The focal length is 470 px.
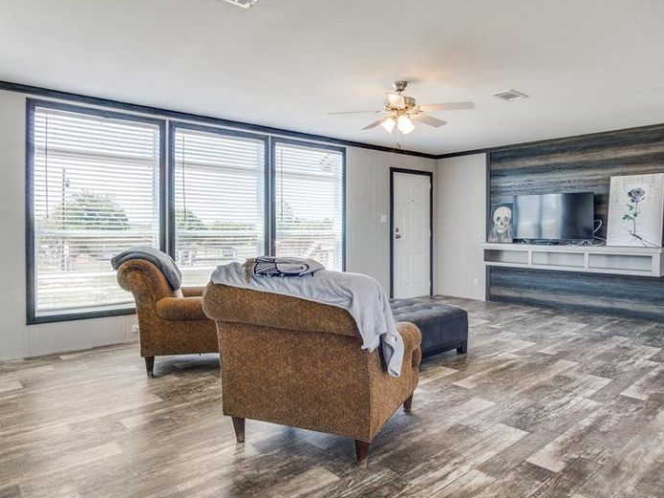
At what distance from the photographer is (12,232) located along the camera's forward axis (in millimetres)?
4364

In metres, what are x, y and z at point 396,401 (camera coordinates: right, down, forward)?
(0.36, 0.85, 2.64)

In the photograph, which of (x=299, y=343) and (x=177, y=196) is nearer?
(x=299, y=343)

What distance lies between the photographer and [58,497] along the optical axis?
2140mm

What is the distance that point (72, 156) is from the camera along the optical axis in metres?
4.63

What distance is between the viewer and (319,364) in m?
2.34

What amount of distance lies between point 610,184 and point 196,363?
5.68 m

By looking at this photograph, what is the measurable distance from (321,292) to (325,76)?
2.49 m

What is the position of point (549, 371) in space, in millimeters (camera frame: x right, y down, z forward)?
(1814, 1015, 3910)

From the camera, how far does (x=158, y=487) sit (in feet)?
7.23

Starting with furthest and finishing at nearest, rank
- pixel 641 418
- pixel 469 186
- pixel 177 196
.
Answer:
pixel 469 186 → pixel 177 196 → pixel 641 418

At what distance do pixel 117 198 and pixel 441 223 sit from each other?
213 inches

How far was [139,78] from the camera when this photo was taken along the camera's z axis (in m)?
4.14

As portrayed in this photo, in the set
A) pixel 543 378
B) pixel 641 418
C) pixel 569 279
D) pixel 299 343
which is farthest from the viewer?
pixel 569 279

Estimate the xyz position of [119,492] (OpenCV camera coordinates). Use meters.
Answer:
(-0.95, 1.10, 2.17)

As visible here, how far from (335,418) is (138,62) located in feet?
10.3

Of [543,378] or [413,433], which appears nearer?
[413,433]

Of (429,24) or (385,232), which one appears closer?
(429,24)

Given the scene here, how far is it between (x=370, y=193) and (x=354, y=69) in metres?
3.52

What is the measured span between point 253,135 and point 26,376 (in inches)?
140

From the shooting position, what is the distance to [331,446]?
2.61 meters

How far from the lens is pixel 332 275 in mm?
2252

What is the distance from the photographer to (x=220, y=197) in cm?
562
